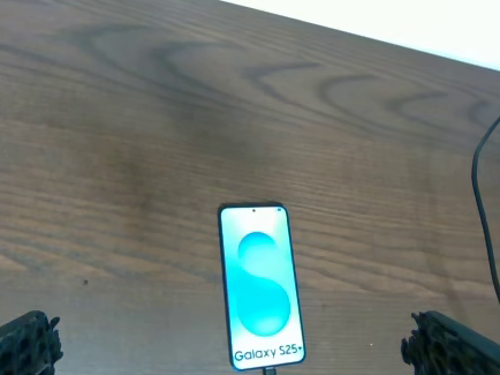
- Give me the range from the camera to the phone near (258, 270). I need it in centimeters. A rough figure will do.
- 37 cm.
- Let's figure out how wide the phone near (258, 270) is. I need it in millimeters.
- 75 mm.
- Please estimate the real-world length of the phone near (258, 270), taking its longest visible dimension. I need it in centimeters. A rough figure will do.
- 16 cm.
